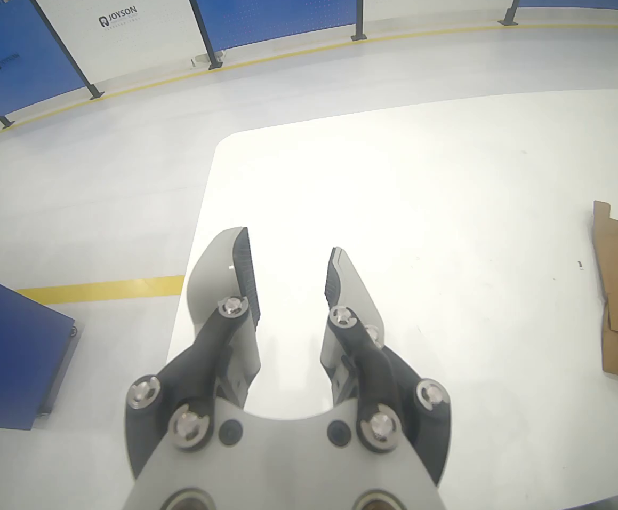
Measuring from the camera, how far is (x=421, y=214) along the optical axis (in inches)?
14.21

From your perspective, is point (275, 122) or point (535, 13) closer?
point (275, 122)

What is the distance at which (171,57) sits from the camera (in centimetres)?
245.1

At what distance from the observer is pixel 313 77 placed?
2160 mm

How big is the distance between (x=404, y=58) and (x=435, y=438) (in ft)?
9.159

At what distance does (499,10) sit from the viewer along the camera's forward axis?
2253mm

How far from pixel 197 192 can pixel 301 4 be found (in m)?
2.131

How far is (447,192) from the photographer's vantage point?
379 millimetres

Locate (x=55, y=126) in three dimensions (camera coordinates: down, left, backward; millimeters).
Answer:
(-1377, 2705, -2361)

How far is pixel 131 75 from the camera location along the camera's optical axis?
8.352ft

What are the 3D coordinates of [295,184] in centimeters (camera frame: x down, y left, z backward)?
(-11.6, 2.2, -42.5)

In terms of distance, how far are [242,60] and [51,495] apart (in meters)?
3.491

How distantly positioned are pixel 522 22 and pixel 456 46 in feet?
2.799

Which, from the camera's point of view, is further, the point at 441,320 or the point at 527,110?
the point at 527,110

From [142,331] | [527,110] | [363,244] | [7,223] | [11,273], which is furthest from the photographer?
[7,223]

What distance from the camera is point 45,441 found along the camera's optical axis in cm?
83.7

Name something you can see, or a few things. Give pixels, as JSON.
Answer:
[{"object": "carton", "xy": [617, 285]}]

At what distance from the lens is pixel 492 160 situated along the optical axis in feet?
1.334
